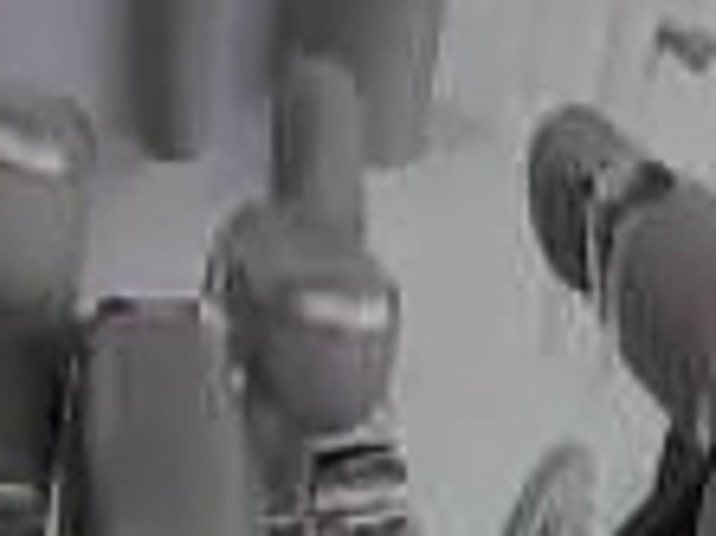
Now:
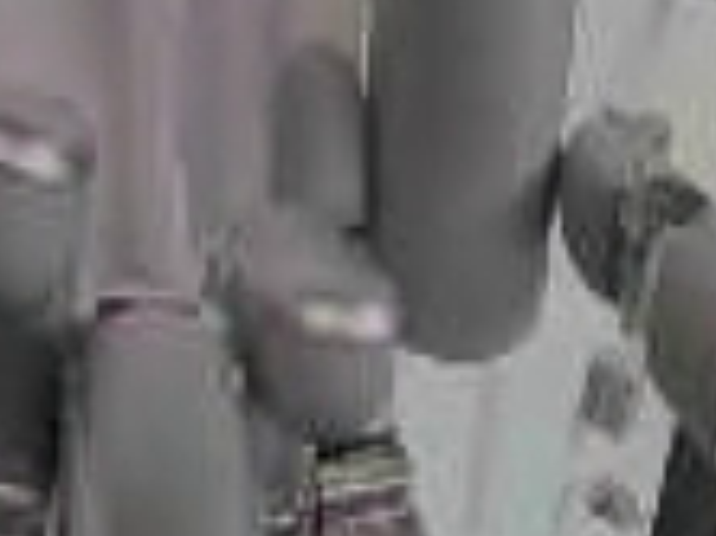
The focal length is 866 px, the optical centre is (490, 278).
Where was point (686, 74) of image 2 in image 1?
out of view
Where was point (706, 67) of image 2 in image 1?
out of view
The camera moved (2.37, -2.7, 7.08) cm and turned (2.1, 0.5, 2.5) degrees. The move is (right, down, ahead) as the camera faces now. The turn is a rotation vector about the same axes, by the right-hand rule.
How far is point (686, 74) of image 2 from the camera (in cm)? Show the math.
Match in image 1: out of view, so can't triangulate
Depth by eye ≈ 28.8 cm
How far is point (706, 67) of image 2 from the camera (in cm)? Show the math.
Match in image 1: out of view, so can't triangulate
Depth by eye ≈ 30.2 cm
